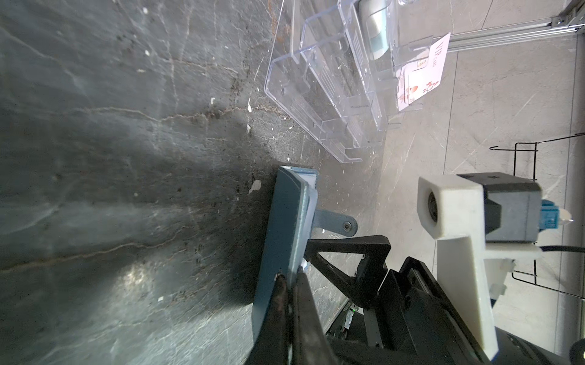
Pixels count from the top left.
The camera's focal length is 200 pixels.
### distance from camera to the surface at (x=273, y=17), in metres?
0.145 metres.

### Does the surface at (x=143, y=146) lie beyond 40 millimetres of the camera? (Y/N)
Y.

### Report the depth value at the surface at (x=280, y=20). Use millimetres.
152 millimetres.

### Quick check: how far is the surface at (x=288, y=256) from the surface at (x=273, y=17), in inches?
5.9 inches.

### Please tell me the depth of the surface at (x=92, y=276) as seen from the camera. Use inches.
3.0 inches.

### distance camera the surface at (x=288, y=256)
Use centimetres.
9.6 centimetres.

